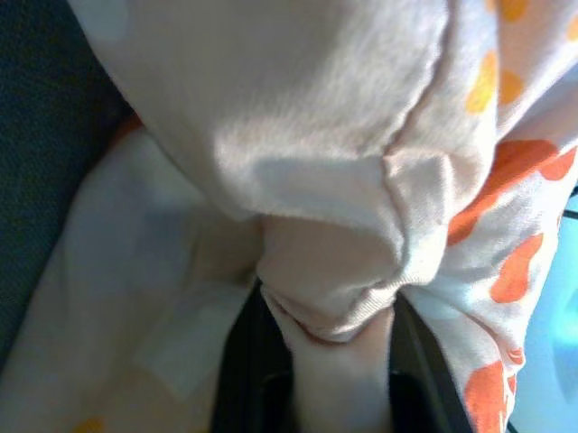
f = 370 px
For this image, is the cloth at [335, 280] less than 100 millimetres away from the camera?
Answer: yes
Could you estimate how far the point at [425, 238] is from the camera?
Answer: 62 millimetres
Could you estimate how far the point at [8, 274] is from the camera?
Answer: 94 millimetres
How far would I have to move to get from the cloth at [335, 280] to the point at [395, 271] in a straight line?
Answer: 11 millimetres
